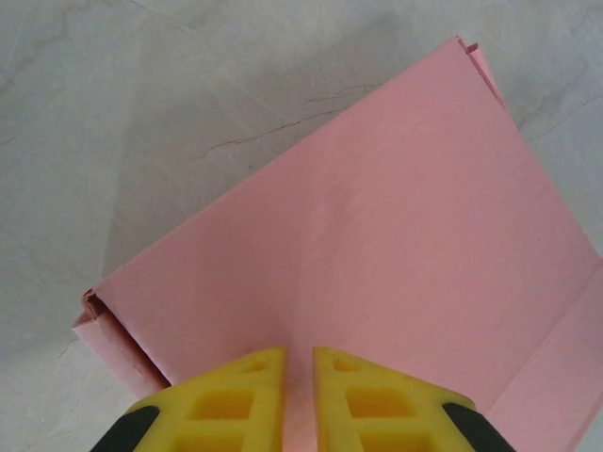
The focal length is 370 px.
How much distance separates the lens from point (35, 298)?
0.373ft

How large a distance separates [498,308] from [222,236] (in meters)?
0.09

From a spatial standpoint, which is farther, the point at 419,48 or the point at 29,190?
the point at 419,48

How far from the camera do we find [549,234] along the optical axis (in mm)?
132

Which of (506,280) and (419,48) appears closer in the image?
(506,280)

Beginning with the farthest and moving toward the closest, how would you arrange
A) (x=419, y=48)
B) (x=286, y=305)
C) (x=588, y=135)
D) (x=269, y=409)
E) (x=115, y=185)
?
1. (x=588, y=135)
2. (x=419, y=48)
3. (x=115, y=185)
4. (x=286, y=305)
5. (x=269, y=409)

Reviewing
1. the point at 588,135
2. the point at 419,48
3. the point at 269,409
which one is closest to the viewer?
the point at 269,409

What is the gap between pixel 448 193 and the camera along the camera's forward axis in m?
0.12

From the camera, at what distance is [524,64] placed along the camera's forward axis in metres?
0.21

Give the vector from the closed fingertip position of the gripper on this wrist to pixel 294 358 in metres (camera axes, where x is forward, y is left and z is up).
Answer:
(0.004, 0.001, 0.001)

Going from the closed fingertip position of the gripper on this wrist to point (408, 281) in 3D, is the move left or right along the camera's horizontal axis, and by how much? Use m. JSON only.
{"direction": "right", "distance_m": 0.033}

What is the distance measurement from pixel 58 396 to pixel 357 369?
0.10 metres

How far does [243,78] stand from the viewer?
14.1cm

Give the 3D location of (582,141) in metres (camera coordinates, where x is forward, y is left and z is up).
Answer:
(0.227, -0.178, 0.053)

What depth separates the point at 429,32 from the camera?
17.9 cm

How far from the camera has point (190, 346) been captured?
0.09 m

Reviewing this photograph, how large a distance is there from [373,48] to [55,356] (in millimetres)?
172

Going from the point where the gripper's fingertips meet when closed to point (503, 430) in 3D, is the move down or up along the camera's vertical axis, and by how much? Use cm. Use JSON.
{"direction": "down", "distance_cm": 3.0}

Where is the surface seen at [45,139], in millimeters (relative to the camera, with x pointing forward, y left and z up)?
(115, 79, 28)

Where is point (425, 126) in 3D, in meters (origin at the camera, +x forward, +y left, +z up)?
(0.119, -0.042, 0.033)

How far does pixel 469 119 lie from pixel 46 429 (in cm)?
17.1

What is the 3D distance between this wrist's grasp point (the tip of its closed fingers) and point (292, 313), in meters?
0.01

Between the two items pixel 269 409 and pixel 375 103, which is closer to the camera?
pixel 269 409

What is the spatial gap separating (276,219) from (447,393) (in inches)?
2.21

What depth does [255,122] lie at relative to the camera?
0.469 feet

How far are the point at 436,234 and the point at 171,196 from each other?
0.296ft

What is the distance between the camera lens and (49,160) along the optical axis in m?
0.12
